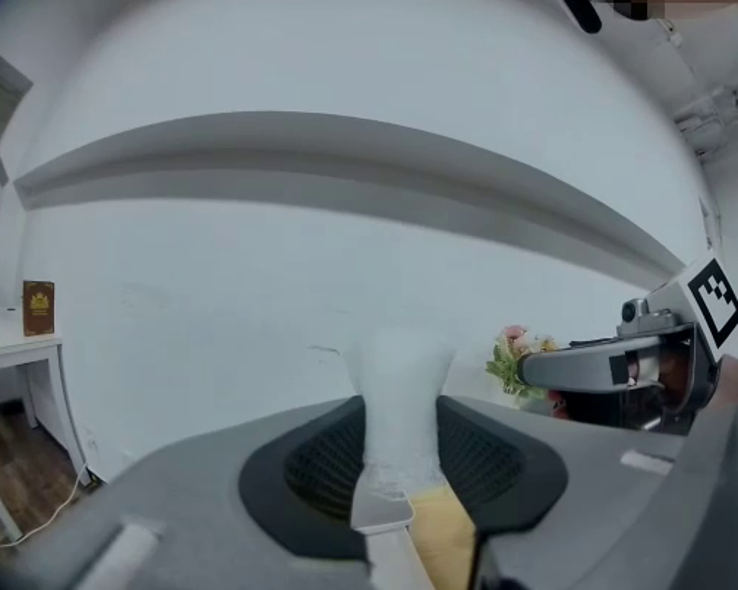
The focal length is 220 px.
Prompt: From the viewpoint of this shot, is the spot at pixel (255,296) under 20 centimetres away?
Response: no

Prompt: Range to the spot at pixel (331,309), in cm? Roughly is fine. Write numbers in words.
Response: fifty-six centimetres

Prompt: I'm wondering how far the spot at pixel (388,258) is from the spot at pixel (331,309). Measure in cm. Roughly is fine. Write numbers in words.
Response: twenty centimetres

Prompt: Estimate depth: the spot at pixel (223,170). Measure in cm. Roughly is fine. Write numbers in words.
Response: fifty-seven centimetres

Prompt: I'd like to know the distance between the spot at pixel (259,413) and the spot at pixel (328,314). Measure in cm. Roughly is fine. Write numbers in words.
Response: thirty-four centimetres

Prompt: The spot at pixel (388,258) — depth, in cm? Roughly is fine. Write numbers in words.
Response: fifty-seven centimetres

